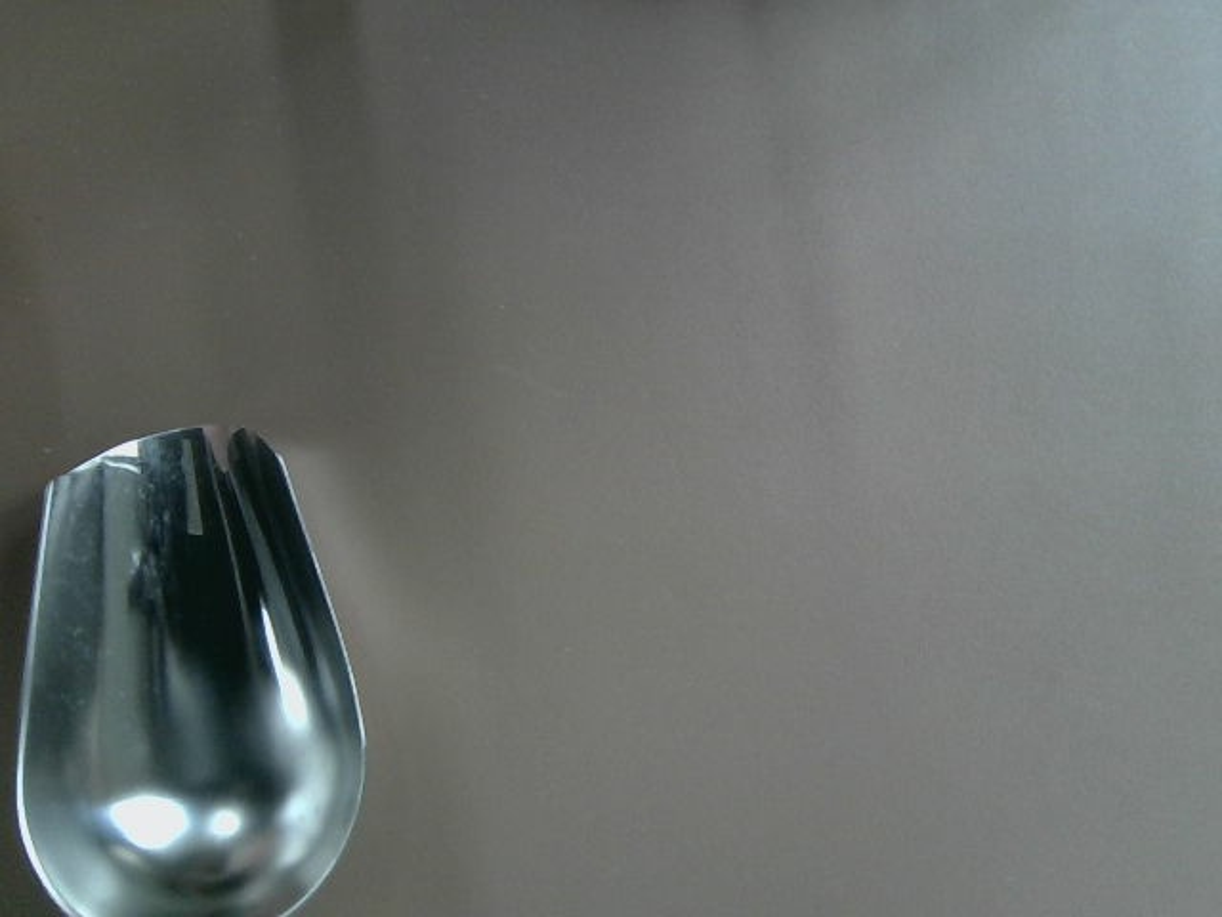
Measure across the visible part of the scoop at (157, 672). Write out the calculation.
Physical size ≈ 9.2 cm
Edges: (25, 672), (350, 672)
Apparent size = 350 − 25 = 325 px
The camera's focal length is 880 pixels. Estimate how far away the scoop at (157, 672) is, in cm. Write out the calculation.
Depth = focal length × physical size / apparent size = 880 × 9.2 / 325 = 24.9 cm
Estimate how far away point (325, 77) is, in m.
0.278
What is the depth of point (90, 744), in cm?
25.6
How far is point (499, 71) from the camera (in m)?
0.281
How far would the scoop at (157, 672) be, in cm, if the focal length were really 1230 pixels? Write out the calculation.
Depth = focal length × physical size / apparent size = 1230 × 9.2 / 325 = 34.8 cm
